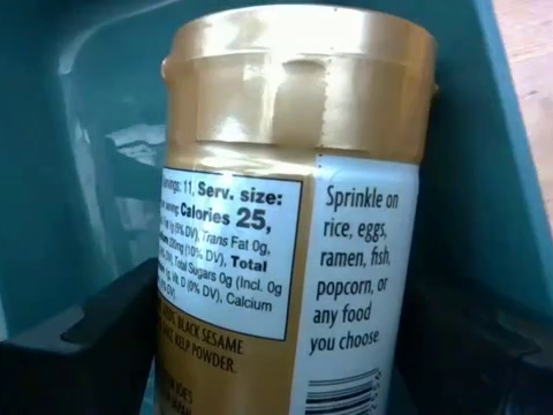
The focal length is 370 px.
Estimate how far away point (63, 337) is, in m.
0.062
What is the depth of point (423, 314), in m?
0.078
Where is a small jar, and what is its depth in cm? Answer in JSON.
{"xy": [300, 81], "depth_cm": 6.3}
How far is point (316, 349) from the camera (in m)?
0.068
